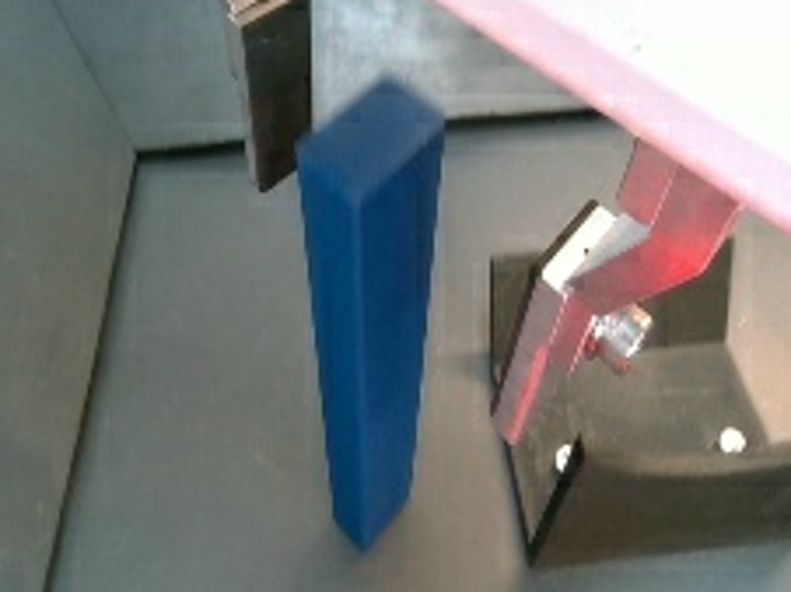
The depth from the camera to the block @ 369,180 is 12.1 cm.
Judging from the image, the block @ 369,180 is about 14.7 cm long.
